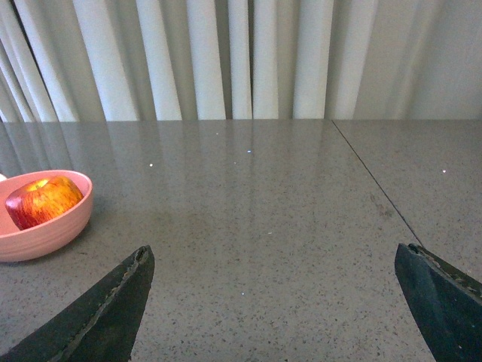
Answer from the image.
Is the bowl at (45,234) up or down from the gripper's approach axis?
In the gripper frame, the vertical direction toward the bowl at (45,234) is down.
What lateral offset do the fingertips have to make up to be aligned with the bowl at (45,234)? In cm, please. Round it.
Roughly 20 cm to the left for the bowl at (45,234).
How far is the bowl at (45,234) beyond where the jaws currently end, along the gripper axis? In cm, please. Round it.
Around 15 cm to go.
